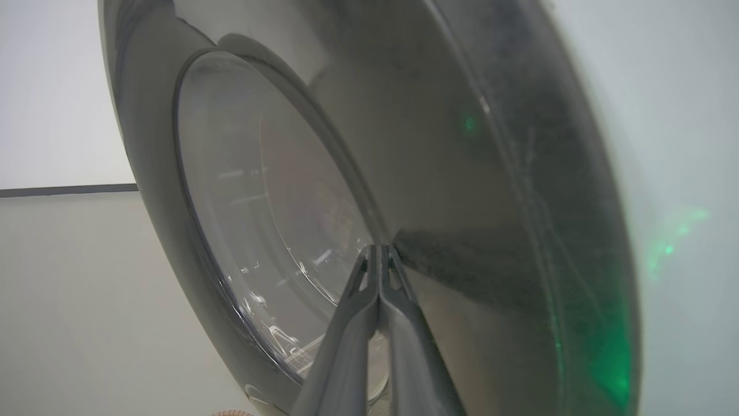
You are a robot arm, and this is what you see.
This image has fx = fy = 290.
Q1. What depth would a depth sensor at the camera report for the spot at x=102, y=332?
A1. 658 mm.

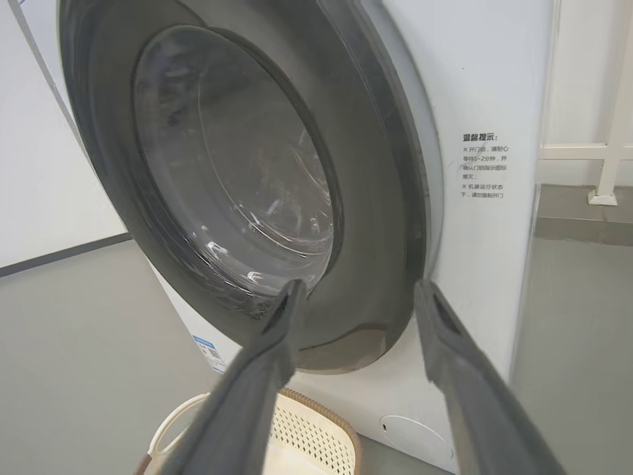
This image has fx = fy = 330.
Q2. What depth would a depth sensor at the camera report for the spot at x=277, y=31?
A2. 191 mm.

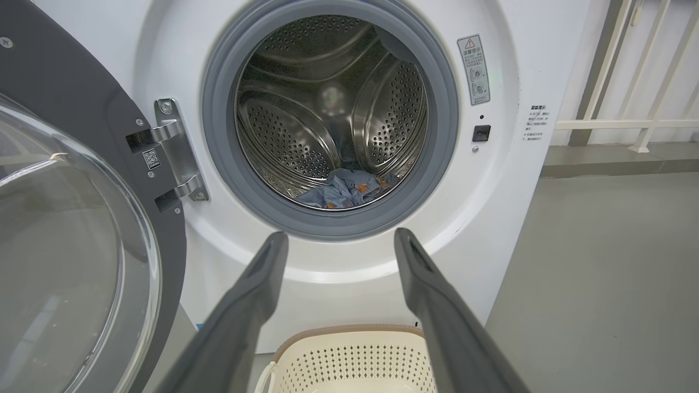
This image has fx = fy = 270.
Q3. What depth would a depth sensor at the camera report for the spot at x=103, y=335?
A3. 230 mm.

